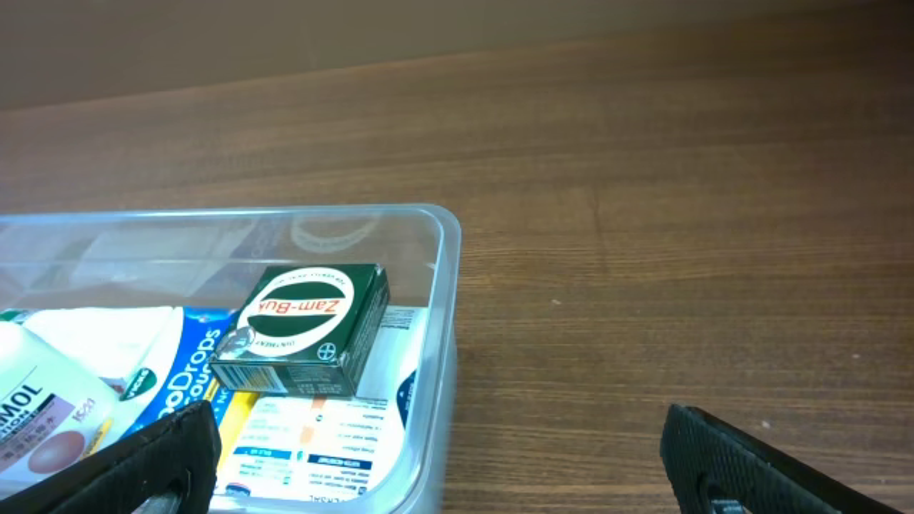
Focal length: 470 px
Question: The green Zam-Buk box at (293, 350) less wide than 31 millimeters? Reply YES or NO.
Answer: NO.

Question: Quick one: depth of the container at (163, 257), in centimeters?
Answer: Around 25.2 centimeters.

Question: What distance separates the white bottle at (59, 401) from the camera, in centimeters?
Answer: Around 20.8 centimeters.

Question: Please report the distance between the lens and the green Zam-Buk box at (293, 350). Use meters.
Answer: Around 0.196 meters.

